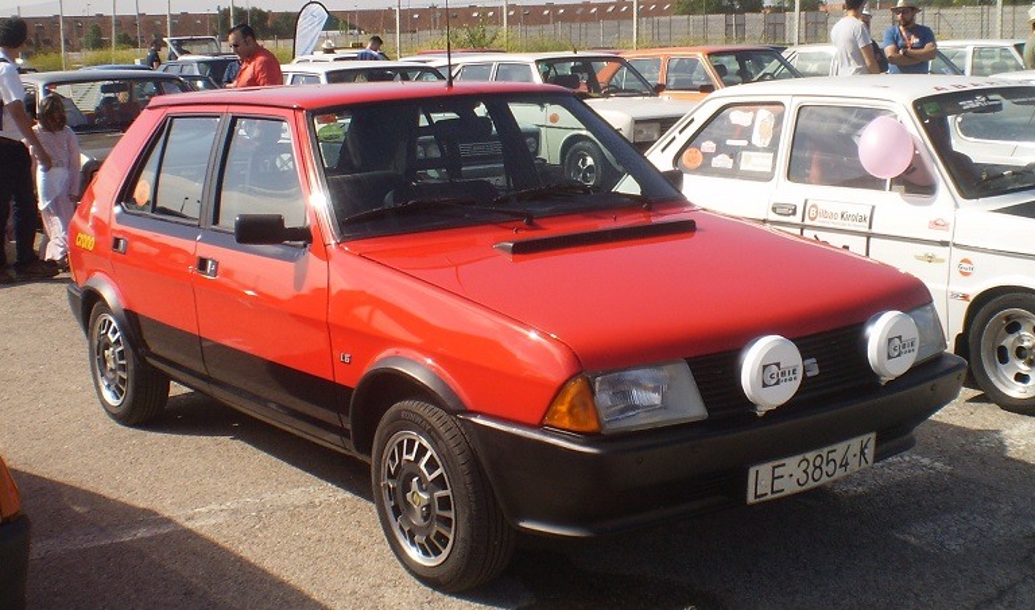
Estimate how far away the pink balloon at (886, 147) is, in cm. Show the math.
Opposite edges: (886, 115), (886, 180)
Physical span ≈ 32.7 cm
Apparent span = 180 - 115 = 65 px
Focal length ≈ 1240 px
Distance from the camera = focal length · physical span / apparent span = 1240 · 32.7 / 65 = 623.8 cm
